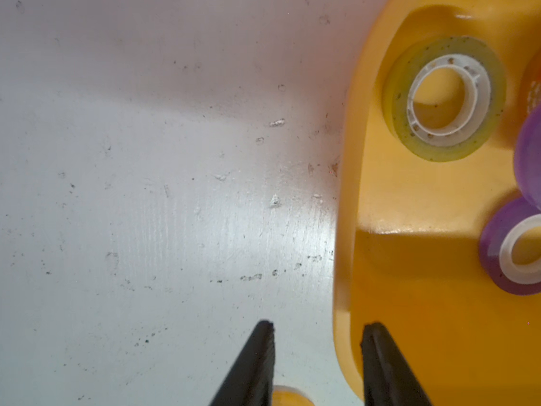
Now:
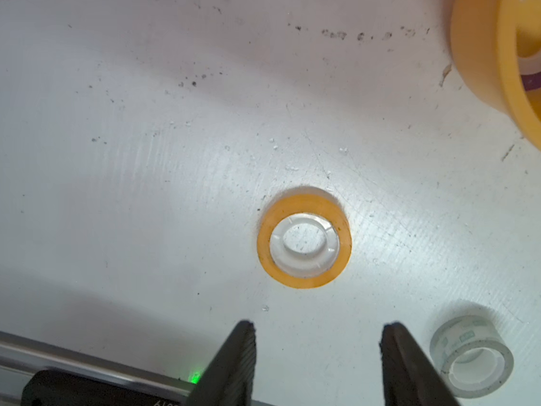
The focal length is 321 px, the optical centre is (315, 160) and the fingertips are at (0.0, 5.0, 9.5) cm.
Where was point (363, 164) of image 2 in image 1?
[311, 359]
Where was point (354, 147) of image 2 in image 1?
[298, 348]
